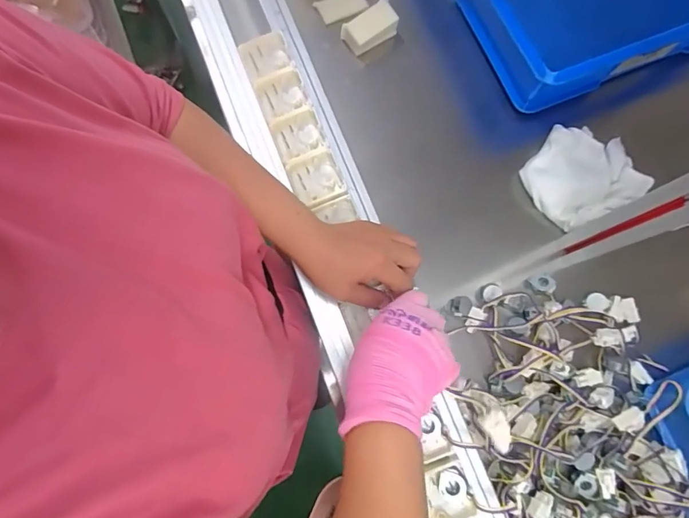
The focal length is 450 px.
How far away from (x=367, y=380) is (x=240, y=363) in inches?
3.70

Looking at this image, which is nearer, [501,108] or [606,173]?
[606,173]

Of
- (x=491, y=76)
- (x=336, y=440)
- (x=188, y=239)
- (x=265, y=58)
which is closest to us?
(x=188, y=239)

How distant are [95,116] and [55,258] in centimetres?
10.5

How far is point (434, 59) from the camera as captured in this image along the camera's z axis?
0.689m

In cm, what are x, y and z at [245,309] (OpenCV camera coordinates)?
(-7.0, 3.5, 31.5)

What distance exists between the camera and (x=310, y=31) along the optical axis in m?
0.676

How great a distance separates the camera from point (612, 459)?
1.685 feet

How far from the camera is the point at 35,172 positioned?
22.1 cm

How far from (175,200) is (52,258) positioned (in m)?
0.086

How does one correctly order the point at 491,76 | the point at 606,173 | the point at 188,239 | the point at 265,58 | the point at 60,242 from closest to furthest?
the point at 60,242
the point at 188,239
the point at 265,58
the point at 606,173
the point at 491,76

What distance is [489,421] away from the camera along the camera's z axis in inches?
14.20

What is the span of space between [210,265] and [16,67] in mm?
147

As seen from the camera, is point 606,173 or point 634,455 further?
point 606,173

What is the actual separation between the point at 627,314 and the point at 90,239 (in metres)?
0.612

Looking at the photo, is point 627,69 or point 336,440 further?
point 336,440

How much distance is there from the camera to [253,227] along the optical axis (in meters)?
0.394

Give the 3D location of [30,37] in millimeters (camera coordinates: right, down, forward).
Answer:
(-183, -129, 260)

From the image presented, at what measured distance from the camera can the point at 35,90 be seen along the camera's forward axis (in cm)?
24.0

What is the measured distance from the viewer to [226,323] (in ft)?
0.962

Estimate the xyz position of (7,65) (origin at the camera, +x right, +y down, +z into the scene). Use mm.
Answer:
(-173, -99, 229)

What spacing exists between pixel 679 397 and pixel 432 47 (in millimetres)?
562

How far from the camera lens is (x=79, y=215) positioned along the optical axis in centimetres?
23.7
